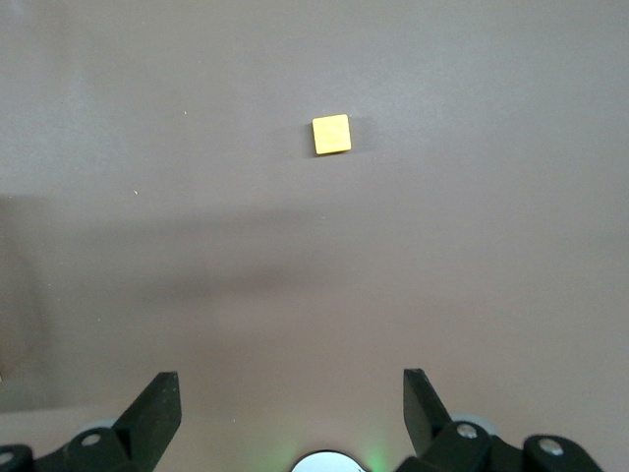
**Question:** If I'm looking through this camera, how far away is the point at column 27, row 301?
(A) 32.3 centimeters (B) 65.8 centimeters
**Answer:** B

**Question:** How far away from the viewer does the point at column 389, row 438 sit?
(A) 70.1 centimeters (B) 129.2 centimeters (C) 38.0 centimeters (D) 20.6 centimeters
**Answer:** A

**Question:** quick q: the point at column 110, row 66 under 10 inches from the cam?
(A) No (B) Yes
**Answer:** A

